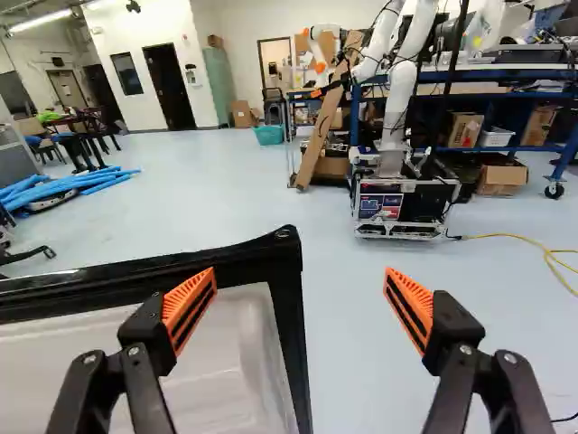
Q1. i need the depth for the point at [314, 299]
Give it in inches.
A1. Approximately 43 inches

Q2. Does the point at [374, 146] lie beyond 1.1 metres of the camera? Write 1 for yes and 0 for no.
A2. 1

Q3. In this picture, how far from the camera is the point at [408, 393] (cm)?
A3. Approximately 73 centimetres

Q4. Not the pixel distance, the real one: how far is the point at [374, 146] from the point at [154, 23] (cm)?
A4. Approximately 656 centimetres

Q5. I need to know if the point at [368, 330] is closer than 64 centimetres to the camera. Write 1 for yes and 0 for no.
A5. 0

